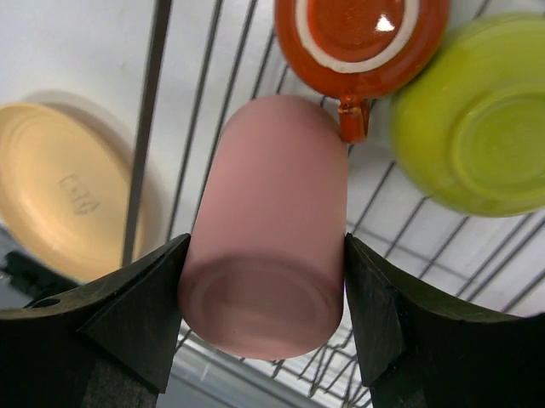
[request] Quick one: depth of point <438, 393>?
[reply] Estimated at 2.6 inches.
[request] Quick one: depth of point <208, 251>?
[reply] Estimated at 4.5 inches.
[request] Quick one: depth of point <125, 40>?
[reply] Estimated at 10.5 inches.
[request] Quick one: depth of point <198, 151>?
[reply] Estimated at 11.4 inches.
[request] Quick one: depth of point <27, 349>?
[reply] Estimated at 2.2 inches.
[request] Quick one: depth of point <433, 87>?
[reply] Estimated at 6.2 inches.
